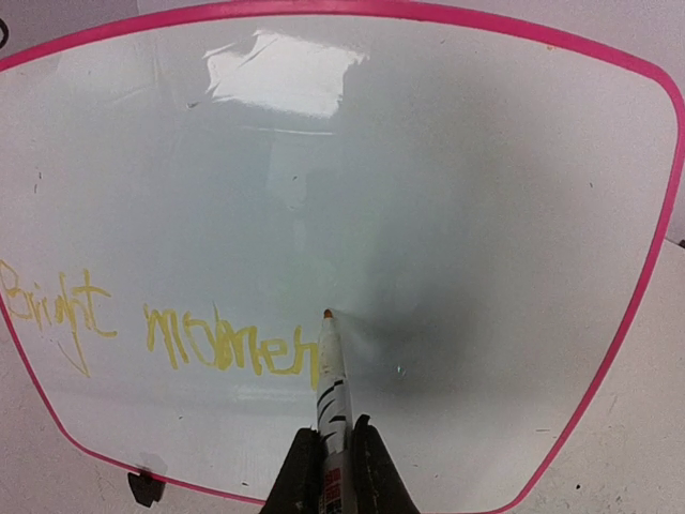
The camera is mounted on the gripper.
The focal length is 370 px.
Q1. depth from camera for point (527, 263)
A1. 13.5 cm

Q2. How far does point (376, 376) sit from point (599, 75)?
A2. 15.8 cm

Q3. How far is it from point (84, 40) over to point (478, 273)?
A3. 18.7 cm

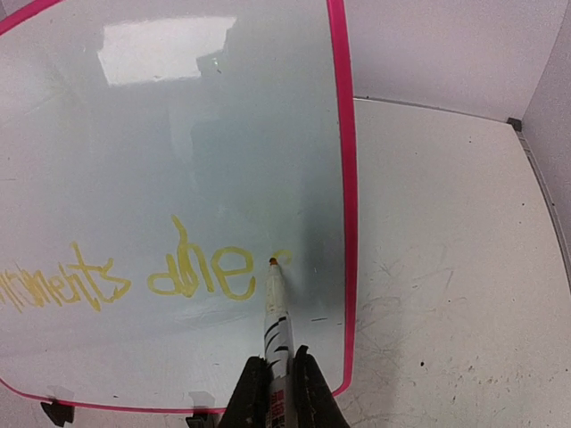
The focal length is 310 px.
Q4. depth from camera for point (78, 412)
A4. 22.3 cm

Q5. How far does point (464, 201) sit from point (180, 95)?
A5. 35.4 cm

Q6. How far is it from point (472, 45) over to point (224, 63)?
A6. 46.9 cm

